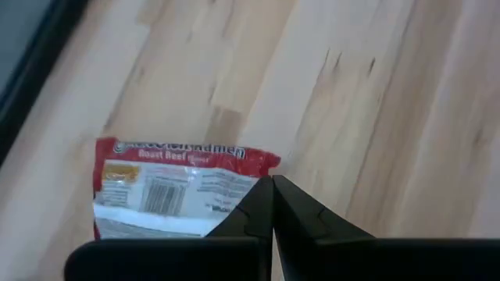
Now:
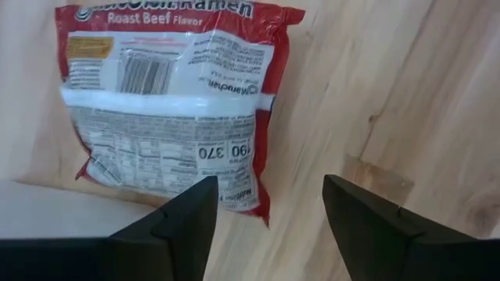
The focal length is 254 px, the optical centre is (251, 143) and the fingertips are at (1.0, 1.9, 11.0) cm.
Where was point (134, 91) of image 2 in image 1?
[154, 210]
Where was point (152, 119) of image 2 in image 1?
[167, 234]
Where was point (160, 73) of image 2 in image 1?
[175, 197]
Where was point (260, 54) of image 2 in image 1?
[249, 184]
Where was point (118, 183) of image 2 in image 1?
out of view
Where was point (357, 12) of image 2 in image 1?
[318, 152]
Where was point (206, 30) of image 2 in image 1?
[211, 167]
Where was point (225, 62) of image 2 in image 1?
[224, 191]
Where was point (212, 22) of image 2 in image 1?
[216, 161]
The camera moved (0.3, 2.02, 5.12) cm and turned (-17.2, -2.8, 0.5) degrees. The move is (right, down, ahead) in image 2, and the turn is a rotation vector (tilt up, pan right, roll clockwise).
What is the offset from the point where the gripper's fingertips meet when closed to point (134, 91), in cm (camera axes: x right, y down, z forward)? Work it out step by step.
Match in image 1: (154, 210)
Lens distortion: small
Corrected for the turn = (154, 210) rotated by (17.2, 2.8, -0.5) degrees = (171, 133)
Disparity in y = 133 − 91 = 42 px
Pixels from centre = 133 − 143 = -10 px
Depth = (focal length × move down − pixels from centre × move ahead) / disparity = (254 × 2.02 − (-10) × 5.12) / 42 = (513.08 − (-51.2)) / 42 = 564.28 / 42 = 13.4 cm
Right of the camera = (x − centre x) × depth / focal length = (134 − 251) × 13.4 / 254 = -6.2 cm
Down from the camera = (y − centre y) × depth / focal length = (91 − 143) × 13.4 / 254 = -2.7 cm
From the fingertips = (right, down, depth) − fingertips = (-6.2, -2.7, 13.4) − (1.0, 1.9, 11.0) = (-7.2, -4.6, 2.4) cm
Between the fingers? no
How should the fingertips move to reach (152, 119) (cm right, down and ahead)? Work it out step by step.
Match in image 1: (167, 234)
Lens distortion: small, but the parallax is too slight for a reliable depth
Depth ≈ 12.6 cm
Right of the camera = (x − centre x) × depth / focal length = (152 − 251) × 12.6 / 254 = -4.9 cm
Down from the camera = (y − centre y) × depth / focal length = (119 − 143) × 12.6 / 254 = -1.2 cm
From the fingertips = (right, down, depth) − fingertips = (-4.9, -1.2, 12.6) − (1.0, 1.9, 11.0) = (-5.9, -3.1, 1.6) cm
Between the fingers? no
